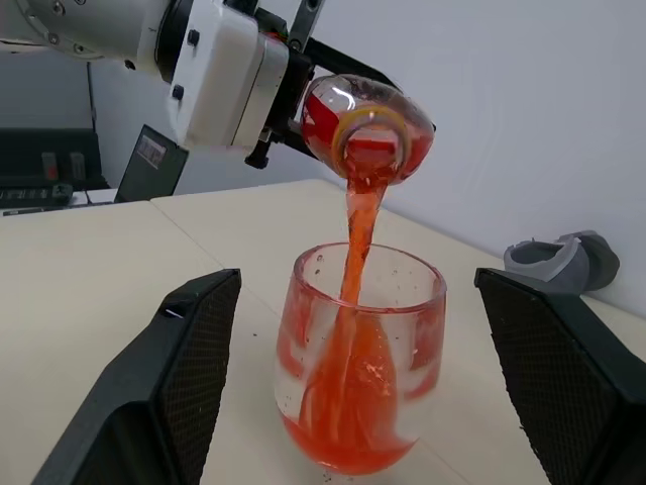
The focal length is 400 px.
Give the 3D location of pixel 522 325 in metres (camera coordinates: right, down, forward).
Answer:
(0.042, 0.017, 0.081)

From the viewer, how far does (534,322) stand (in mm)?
77

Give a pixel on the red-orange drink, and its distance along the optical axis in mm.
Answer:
(358, 227), 163 mm

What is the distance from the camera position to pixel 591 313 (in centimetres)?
7.2

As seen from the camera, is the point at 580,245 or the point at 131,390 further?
the point at 580,245

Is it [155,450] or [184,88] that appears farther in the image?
[184,88]

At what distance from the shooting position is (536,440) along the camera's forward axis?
2.98 inches

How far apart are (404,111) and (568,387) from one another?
0.394 ft

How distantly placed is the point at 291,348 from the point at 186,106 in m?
0.102

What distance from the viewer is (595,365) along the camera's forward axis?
6.2 cm

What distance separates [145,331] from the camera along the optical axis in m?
0.069

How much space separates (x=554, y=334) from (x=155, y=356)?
0.226ft

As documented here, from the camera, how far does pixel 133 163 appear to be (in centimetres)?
98.3

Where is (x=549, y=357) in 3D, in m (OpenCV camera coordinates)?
(0.042, 0.021, 0.072)

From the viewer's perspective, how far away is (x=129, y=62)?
0.200 metres

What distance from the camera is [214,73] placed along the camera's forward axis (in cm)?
13.4

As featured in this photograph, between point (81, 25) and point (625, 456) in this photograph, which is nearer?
point (625, 456)

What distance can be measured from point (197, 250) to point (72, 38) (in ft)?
1.257
